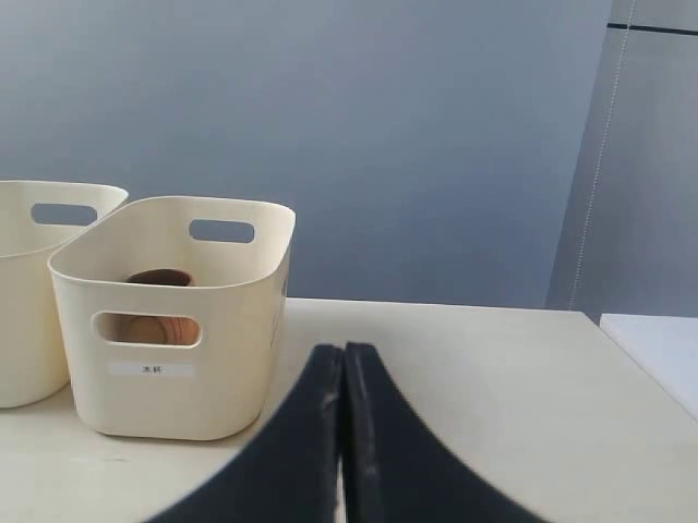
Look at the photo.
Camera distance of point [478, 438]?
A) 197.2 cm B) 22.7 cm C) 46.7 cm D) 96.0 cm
C
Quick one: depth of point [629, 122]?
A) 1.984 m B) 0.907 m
B
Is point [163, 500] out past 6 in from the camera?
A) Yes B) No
A
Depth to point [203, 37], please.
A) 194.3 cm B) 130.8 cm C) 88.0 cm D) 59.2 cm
C
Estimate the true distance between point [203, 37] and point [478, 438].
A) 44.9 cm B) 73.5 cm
B
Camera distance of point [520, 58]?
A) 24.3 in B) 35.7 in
B
